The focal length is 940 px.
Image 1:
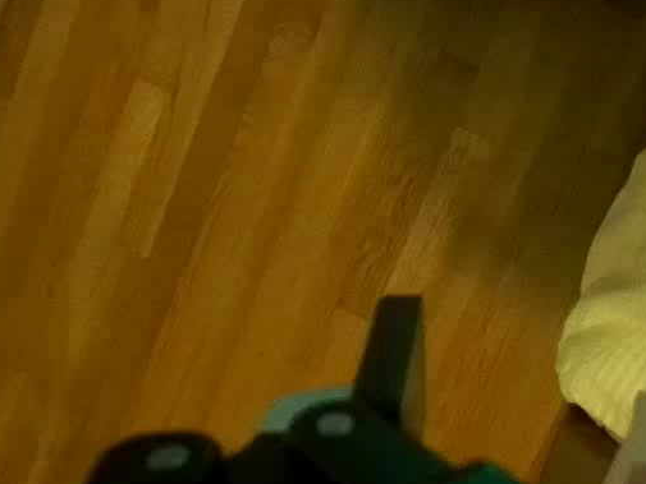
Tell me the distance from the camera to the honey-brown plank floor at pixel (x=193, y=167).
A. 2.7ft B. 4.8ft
B. 4.8ft
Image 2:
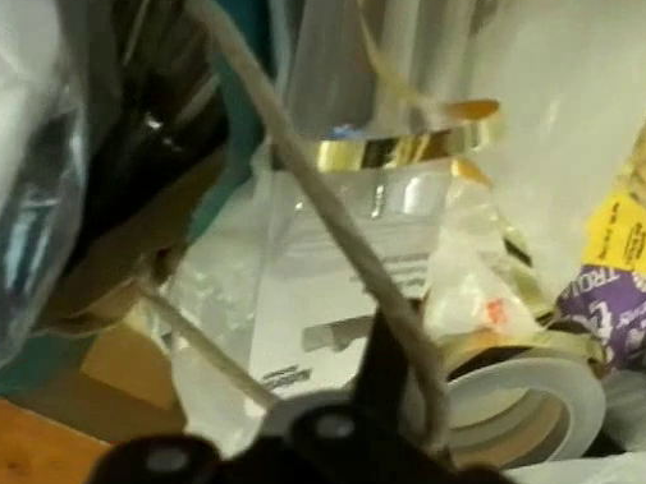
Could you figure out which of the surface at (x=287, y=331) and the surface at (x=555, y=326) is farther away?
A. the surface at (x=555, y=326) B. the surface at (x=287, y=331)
A. the surface at (x=555, y=326)
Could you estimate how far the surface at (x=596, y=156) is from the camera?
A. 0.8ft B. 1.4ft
A. 0.8ft
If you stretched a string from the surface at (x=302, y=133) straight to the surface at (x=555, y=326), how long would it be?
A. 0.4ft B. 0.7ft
A. 0.4ft
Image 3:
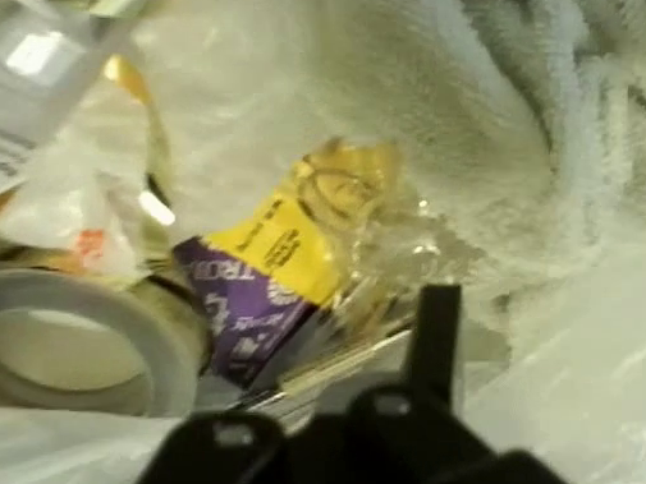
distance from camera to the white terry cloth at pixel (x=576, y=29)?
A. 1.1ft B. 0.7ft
B. 0.7ft
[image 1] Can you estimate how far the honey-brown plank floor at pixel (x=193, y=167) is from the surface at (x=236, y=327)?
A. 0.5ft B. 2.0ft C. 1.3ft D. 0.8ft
D. 0.8ft
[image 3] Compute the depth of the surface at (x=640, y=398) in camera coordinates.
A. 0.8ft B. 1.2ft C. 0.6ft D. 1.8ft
A. 0.8ft
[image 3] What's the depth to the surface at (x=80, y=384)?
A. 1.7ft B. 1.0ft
B. 1.0ft
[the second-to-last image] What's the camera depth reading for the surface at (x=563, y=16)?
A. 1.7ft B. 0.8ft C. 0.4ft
B. 0.8ft
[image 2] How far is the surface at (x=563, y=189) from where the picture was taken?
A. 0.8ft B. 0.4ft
A. 0.8ft
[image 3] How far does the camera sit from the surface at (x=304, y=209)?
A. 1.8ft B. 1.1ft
B. 1.1ft
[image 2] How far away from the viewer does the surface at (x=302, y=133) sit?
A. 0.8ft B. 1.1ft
A. 0.8ft
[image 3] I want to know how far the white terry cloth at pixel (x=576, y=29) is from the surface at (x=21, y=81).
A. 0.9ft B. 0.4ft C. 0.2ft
B. 0.4ft
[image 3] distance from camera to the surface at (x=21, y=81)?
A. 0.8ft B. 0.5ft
A. 0.8ft
